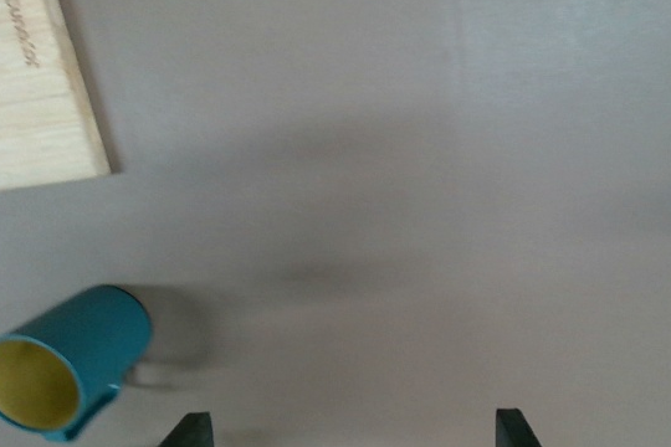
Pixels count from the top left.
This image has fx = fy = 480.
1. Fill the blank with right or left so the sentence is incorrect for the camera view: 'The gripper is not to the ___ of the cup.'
right
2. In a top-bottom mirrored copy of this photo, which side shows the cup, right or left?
left
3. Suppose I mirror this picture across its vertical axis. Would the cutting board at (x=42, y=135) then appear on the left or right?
right
